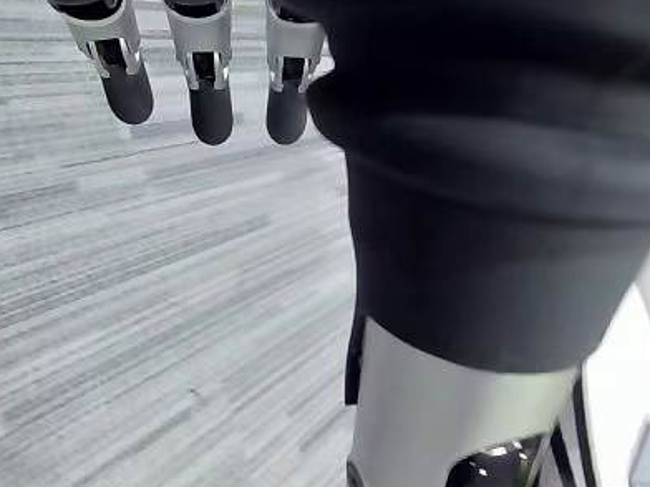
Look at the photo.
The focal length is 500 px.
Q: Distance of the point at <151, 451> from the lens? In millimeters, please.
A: about 655 mm
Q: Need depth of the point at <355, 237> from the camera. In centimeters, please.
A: about 7.5 cm
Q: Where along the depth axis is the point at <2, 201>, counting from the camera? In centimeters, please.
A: about 55.7 cm
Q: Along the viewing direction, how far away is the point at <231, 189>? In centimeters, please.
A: about 79.4 cm
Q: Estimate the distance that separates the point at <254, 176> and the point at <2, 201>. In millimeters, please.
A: about 375 mm
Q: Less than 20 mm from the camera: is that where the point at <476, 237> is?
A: no
